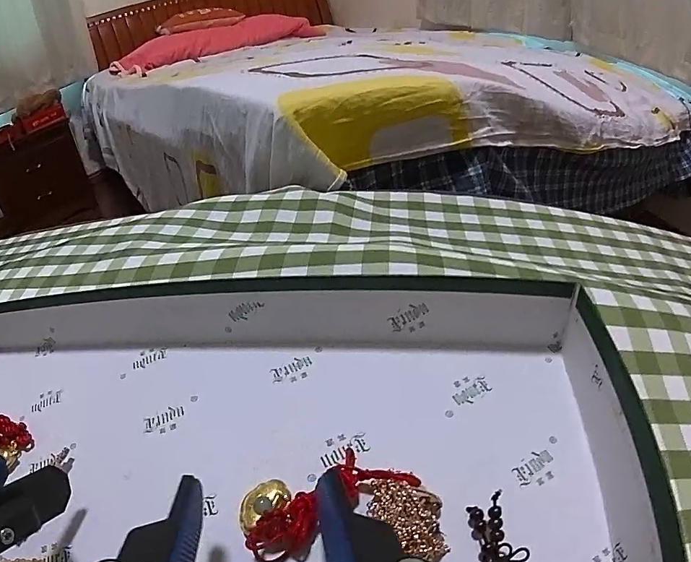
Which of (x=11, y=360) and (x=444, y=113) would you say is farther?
(x=444, y=113)

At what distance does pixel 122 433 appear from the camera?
16.0cm

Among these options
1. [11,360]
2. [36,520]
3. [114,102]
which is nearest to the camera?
[36,520]

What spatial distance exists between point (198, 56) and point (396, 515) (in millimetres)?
1952

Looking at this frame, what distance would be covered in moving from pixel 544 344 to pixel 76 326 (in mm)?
235

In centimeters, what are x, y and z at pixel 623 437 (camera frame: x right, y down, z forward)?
(10.0, 4.6, 12.6)

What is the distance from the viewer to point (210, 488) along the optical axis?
5.47 inches

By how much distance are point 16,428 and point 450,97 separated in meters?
0.486

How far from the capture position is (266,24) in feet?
6.002

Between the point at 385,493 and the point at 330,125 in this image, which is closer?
the point at 385,493

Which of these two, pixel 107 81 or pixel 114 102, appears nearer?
pixel 114 102

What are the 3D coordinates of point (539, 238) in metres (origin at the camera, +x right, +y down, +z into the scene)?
(0.153, -0.040, 0.326)

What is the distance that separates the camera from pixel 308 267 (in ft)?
0.773

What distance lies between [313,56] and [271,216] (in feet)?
1.754

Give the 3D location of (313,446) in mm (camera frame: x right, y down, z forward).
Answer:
(-11, 60, 154)

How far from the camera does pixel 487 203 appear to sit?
370mm

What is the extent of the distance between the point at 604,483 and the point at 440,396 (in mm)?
76

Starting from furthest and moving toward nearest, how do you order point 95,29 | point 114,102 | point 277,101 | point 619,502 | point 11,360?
point 95,29 → point 114,102 → point 277,101 → point 11,360 → point 619,502

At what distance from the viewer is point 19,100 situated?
5.324 ft

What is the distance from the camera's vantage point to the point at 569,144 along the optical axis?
0.603 meters

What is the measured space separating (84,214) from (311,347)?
1998 millimetres

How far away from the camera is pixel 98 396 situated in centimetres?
17.8

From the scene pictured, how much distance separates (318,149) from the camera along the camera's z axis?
389 millimetres
